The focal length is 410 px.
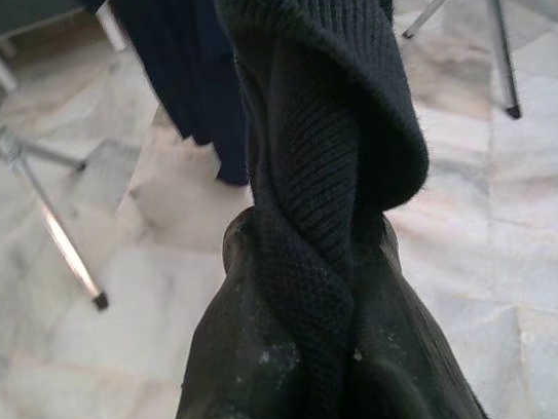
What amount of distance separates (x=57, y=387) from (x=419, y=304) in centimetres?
90.9

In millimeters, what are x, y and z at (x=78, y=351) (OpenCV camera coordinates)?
(-403, 286, 809)

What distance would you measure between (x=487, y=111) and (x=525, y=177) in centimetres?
20.3

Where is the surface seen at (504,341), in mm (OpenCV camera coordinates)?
(387, 228, 710)

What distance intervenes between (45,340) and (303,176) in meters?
0.95

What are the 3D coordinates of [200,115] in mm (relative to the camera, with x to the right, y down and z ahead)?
(-146, -173, 761)

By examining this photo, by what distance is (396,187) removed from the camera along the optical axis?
0.07 m

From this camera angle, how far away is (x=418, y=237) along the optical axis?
84.3 cm

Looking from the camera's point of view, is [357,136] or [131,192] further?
[131,192]

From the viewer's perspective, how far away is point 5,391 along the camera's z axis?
0.79 meters

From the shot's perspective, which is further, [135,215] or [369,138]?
[135,215]

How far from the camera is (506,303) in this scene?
746mm

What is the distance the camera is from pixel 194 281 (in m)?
0.85

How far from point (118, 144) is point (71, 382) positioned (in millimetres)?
622

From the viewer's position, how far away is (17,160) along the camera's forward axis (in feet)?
2.56

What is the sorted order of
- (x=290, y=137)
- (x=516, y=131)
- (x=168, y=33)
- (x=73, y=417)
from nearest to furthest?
(x=290, y=137), (x=168, y=33), (x=73, y=417), (x=516, y=131)

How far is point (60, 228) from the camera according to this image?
81.4cm

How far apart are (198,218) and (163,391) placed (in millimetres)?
371

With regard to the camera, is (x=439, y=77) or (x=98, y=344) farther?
(x=439, y=77)

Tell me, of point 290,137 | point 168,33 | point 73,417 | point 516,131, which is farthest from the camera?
point 516,131

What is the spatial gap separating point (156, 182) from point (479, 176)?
2.474ft

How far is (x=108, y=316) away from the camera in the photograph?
84.0 centimetres

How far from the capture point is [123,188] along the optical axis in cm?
102.9
